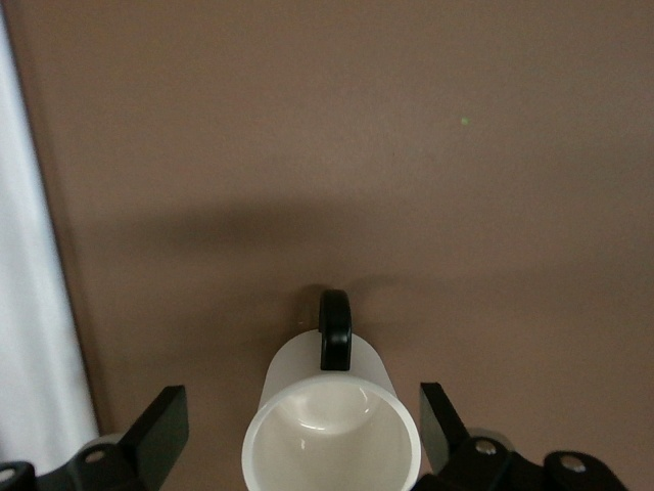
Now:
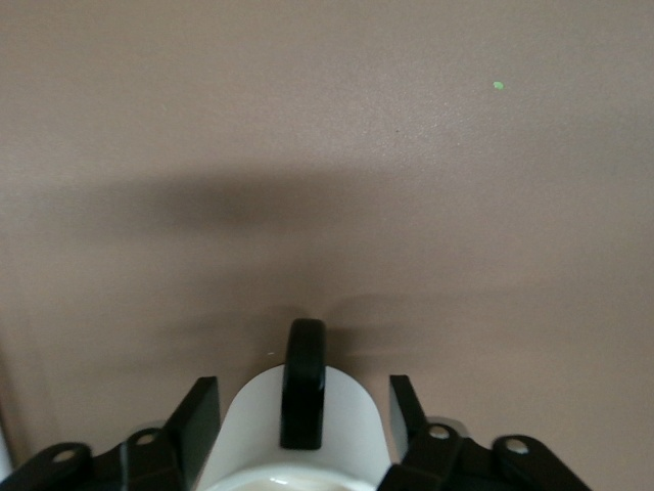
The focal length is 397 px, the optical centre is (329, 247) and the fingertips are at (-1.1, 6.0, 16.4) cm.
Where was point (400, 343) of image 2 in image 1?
[411, 312]
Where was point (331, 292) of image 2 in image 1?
[349, 272]
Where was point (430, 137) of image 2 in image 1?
[417, 158]
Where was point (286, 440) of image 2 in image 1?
[325, 364]
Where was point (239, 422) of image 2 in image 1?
[282, 371]
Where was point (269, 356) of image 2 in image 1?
[300, 324]
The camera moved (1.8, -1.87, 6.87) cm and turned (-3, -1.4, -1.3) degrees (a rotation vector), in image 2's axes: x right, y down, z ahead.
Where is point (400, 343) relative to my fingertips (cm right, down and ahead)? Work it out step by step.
Match in image 1: (411, 312)
Lens distortion: small
With the camera's turn undone = (411, 312) rotated by (3, 1.4, 1.3) degrees = (419, 293)
Disparity in y = 293 − 343 = -50 px
Pixels from centre = 293 − 247 = 46 px
Depth = (focal length × move down − pixels from centre × move ahead) ÷ disparity = (397 × (-1.87) − 46 × 6.87) ÷ (-50) = (-742.39 − 316.02) ÷ (-50) = -1058.41 ÷ (-50) = 21.2 cm
Right of the camera = (x − centre x) × depth ÷ focal length = (400 − 329) × 21.2 ÷ 397 = 3.8 cm
Down from the camera = (y − centre y) × depth ÷ focal length = (343 − 247) × 21.2 ÷ 397 = 5.1 cm
Offset = (right, down, depth) − fingertips = (3.8, 5.1, 21.2) − (-1.1, 6.0, 16.4) = (4.9, -0.9, 4.8) cm
Would closing now pinch that exact spot? no
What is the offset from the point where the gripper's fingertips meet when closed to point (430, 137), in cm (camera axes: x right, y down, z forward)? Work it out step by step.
Match in image 1: (417, 158)
Lens distortion: small
With the camera's turn undone = (417, 158) rotated by (3, 1.4, 1.3) degrees = (431, 137)
Disparity in x = 431 − 430 = 1 px, too small to triangulate
Depth ≈ 19.6 cm
Right of the camera = (x − centre x) × depth ÷ focal length = (430 − 329) × 19.6 ÷ 397 = 5.0 cm
Down from the camera = (y − centre y) × depth ÷ focal length = (137 − 247) × 19.6 ÷ 397 = -5.4 cm
Offset = (right, down, depth) − fingertips = (5.0, -5.4, 19.6) − (-1.1, 6.0, 16.4) = (6.1, -11.4, 3.2) cm
Would closing now pinch that exact spot? no
